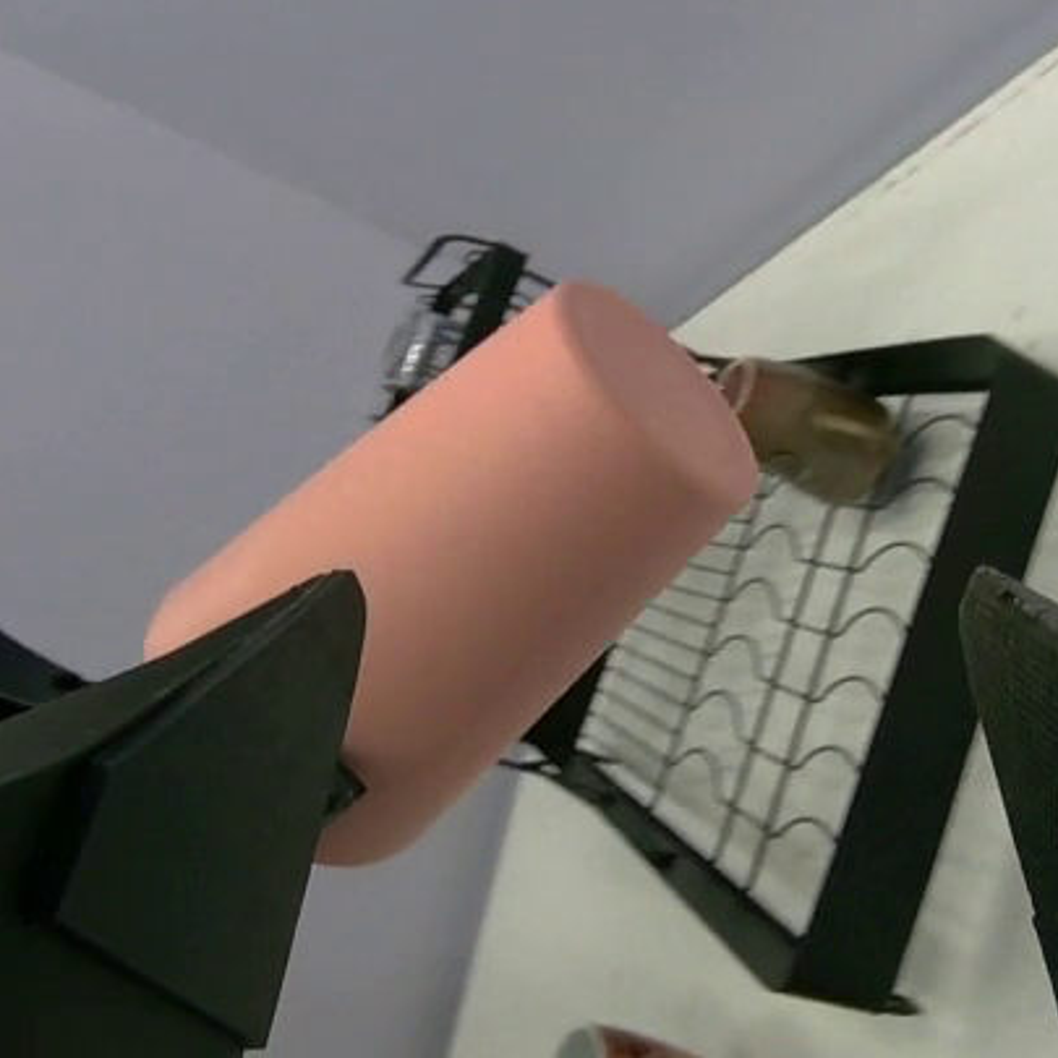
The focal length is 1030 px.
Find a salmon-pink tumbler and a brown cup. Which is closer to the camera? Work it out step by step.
Salmon-pink tumbler: pixel (536, 495), depth ≈ 20.0 cm
Brown cup: pixel (829, 437), depth ≈ 53.5 cm
Comparison: 20.0 < 53.5
Answer: salmon-pink tumbler
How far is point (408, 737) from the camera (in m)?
0.21
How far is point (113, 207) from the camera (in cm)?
90.0
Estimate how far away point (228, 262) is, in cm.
93.5
